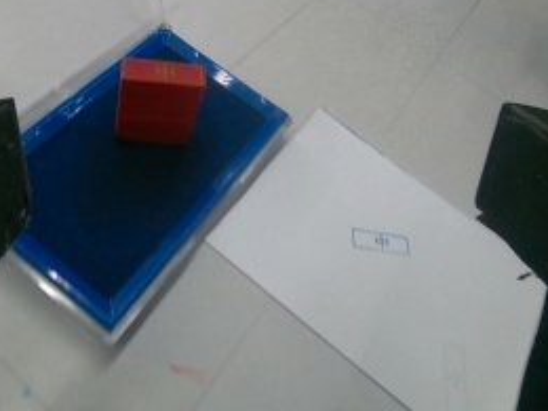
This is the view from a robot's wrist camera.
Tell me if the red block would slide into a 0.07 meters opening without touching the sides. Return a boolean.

True

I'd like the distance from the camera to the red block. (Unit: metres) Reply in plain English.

Maybe 0.180 meters.

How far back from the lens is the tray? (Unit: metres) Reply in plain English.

It's 0.167 meters away.

